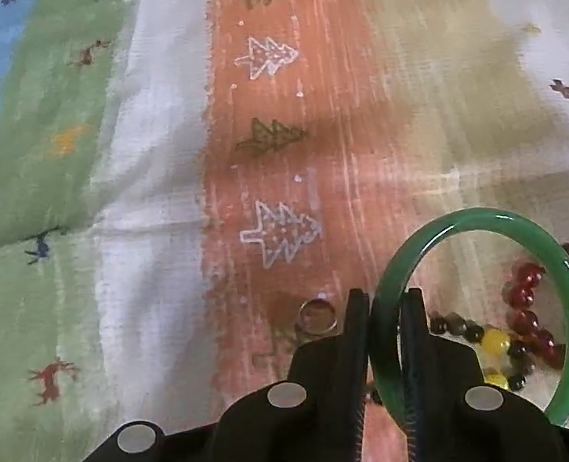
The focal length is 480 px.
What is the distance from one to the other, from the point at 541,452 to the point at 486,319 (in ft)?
0.58

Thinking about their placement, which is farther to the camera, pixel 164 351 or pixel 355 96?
pixel 355 96

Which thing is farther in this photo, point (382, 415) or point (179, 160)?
point (179, 160)

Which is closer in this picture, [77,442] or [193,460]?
[193,460]

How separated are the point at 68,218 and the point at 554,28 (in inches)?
14.03

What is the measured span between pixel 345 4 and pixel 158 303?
242 millimetres

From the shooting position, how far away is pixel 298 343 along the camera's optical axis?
0.23 meters

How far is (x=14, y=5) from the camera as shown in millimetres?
392

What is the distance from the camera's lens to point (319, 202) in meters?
0.26

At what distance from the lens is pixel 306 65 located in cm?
30.3

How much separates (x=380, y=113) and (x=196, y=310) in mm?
155

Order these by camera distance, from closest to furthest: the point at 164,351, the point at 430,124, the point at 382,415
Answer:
the point at 382,415 → the point at 164,351 → the point at 430,124

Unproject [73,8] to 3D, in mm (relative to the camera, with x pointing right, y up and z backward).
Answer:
(-198, 189, -369)

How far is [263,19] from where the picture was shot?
0.33 metres

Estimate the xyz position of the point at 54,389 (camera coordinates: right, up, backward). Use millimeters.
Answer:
(-129, -87, -233)

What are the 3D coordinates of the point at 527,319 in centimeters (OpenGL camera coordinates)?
(11.8, -4.6, -21.4)

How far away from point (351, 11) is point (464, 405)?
1.018 feet

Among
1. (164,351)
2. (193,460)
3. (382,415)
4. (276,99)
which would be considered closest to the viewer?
(193,460)

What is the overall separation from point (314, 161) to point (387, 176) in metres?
0.04

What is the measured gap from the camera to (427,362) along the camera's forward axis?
89mm

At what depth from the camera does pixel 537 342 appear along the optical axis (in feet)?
0.69

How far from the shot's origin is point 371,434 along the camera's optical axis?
207 millimetres

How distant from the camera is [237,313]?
23.9cm
